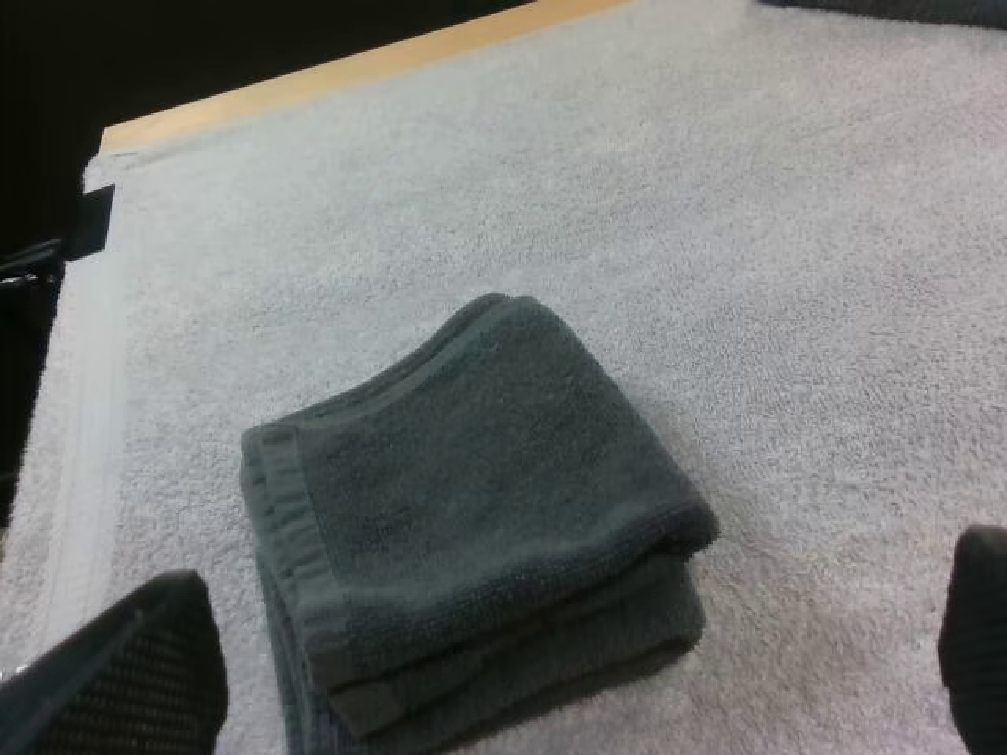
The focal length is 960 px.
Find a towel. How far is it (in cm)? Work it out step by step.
Pixel: (477, 507)
Edges: (268, 598), (656, 441)
Span in pixels = sqrt((656 - 268)**2 + (598 - 441)**2) = 419 px
Actual span ~ 15.1 cm
Depth = focal length * actual span / span in pixels = 960 * 15.1 / 419 = 34.6 cm
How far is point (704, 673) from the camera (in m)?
0.331
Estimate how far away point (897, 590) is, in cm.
33.7
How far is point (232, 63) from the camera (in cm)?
71.4
